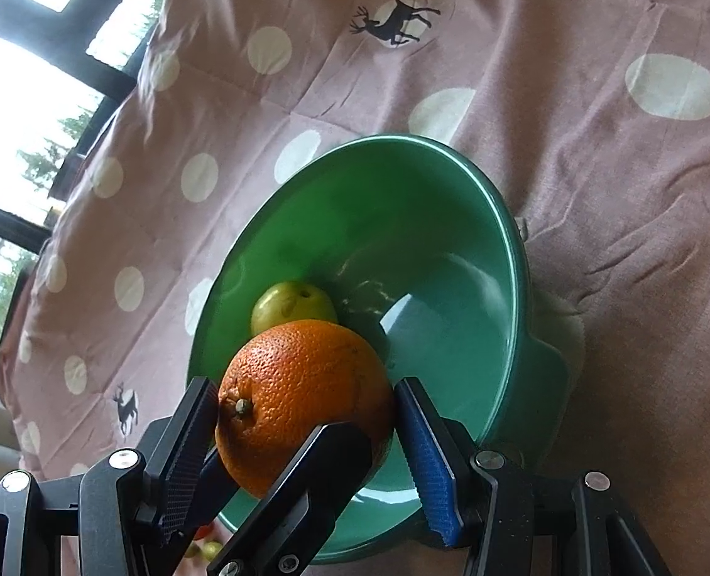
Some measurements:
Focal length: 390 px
<question>distance camera the orange at (300, 401)
Give it in cm. Tell me briefly.</question>
<answer>The depth at the orange at (300, 401) is 10.1cm.</answer>
<question>distance camera pixel (329, 235)
Give it in cm. Tell me briefly.</question>
<answer>The depth at pixel (329, 235) is 25.0cm.</answer>
<question>distance camera pixel (377, 214)
Give it in cm. Tell me briefly.</question>
<answer>The depth at pixel (377, 214) is 23.3cm.</answer>
<question>distance camera pixel (147, 111)
Give it in cm. Tell me briefly.</question>
<answer>The depth at pixel (147, 111) is 49.2cm.</answer>
